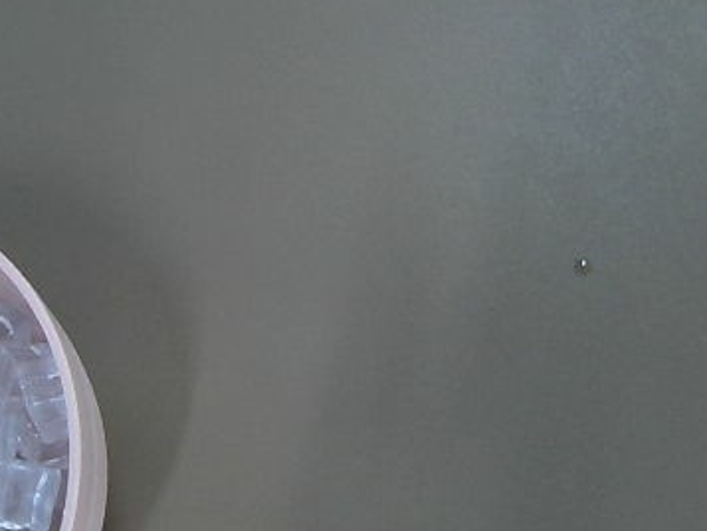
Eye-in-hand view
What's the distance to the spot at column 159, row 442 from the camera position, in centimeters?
Around 37.4 centimeters
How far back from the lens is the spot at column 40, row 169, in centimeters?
Around 42.3 centimeters
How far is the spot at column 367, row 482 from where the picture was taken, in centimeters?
Around 35.7 centimeters
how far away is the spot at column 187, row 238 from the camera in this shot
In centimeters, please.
Around 40.2 centimeters
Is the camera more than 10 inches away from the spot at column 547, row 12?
Yes
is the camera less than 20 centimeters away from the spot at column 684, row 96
No
